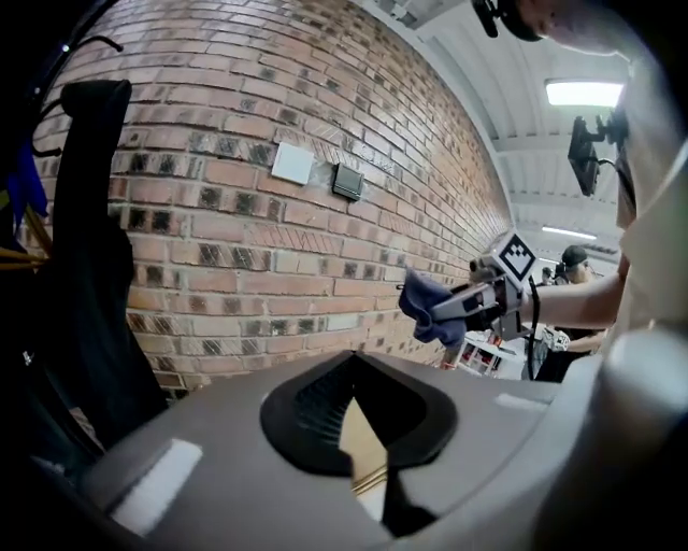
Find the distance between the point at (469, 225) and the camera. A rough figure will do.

Looks like 93 cm.

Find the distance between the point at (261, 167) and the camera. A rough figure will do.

Looks like 30 cm.

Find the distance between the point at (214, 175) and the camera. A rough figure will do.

Looks like 26 cm.

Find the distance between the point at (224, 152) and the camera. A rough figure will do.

Looks like 25 cm.

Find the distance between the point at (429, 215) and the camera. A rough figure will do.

Looks like 65 cm.

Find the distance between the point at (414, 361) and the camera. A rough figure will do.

Looks like 91 cm.

